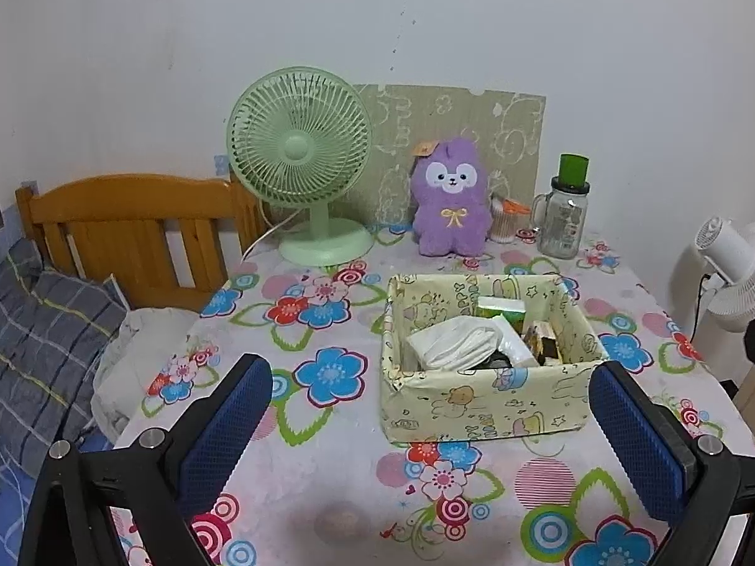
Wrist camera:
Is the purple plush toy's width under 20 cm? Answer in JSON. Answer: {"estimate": true}
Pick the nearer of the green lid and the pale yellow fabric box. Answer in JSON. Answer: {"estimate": "pale yellow fabric box"}
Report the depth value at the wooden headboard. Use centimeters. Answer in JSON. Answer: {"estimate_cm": 75.3}
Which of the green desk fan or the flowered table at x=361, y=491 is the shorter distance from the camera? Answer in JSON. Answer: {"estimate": "flowered table"}
